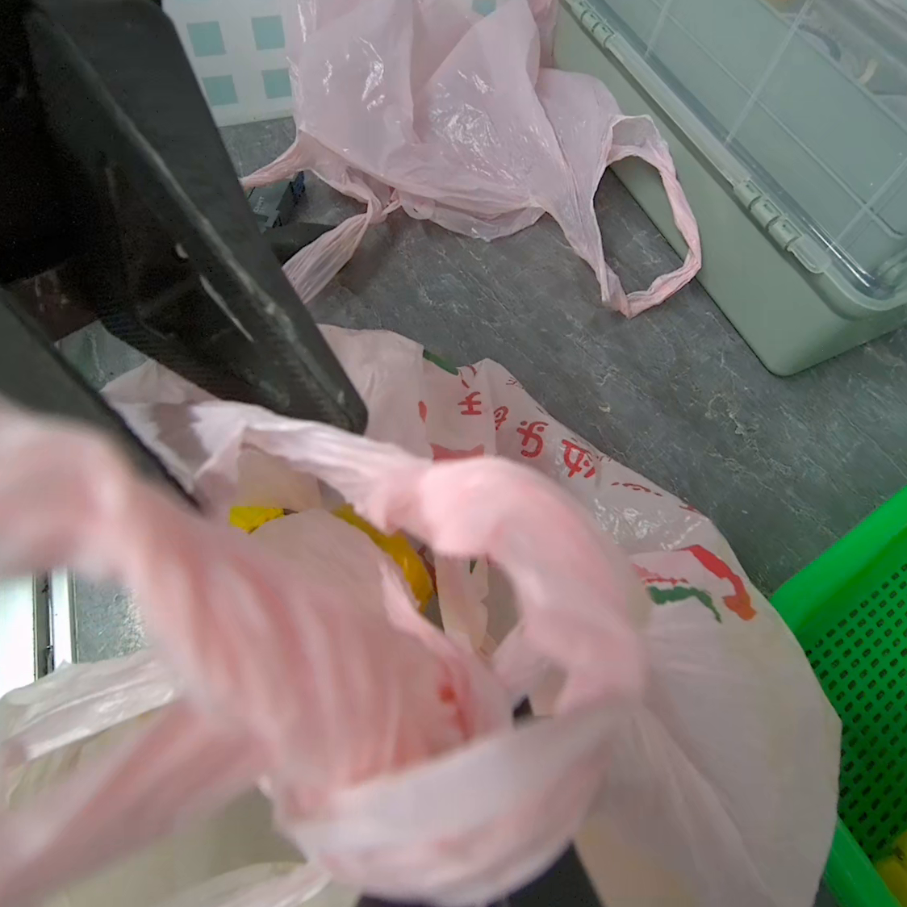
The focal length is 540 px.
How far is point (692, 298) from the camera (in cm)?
49.1
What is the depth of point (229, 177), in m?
0.092
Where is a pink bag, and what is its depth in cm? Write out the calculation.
Location: (443, 124)
Endpoints: (296, 126), (666, 145)
Apparent size = √((666 − 296)² + (145 − 126)²) = 370 px
Actual size ≈ 30.4 cm
Depth = focal length × actual size ÷ apparent size = 540 × 30.4 ÷ 370 = 44.4 cm
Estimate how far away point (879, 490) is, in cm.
42.1
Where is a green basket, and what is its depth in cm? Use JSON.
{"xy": [905, 618], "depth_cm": 37.0}
